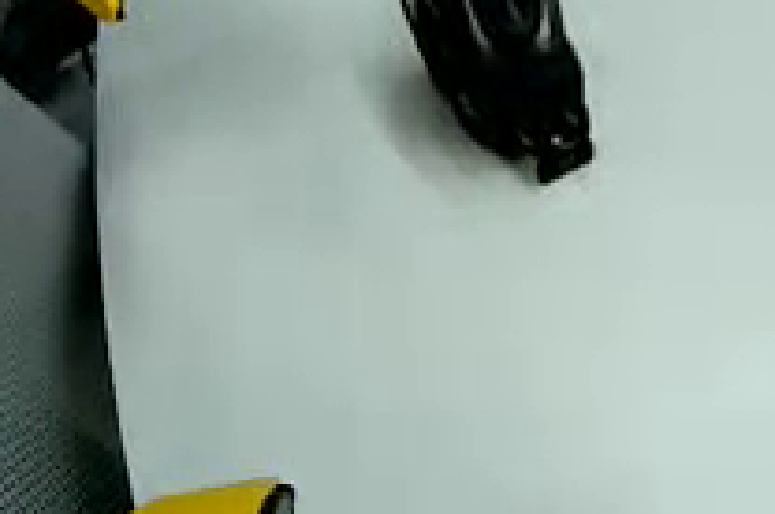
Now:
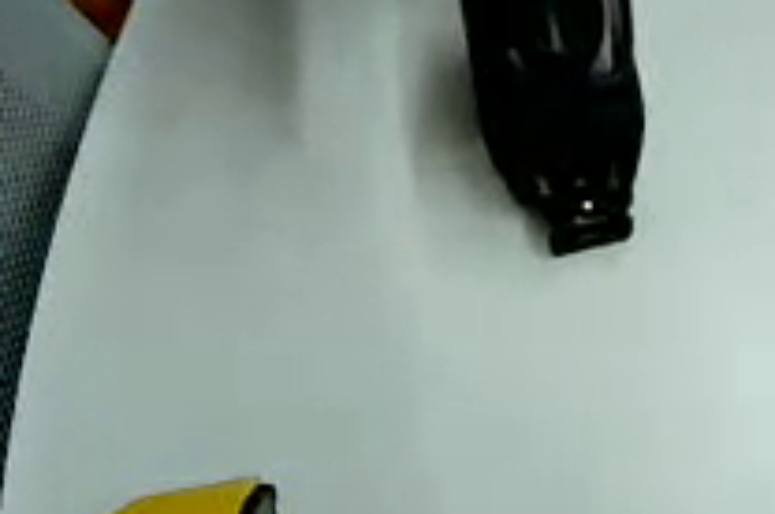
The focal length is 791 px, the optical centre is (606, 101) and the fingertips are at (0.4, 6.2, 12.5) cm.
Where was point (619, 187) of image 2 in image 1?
[577, 121]
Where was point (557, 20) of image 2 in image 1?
[513, 2]
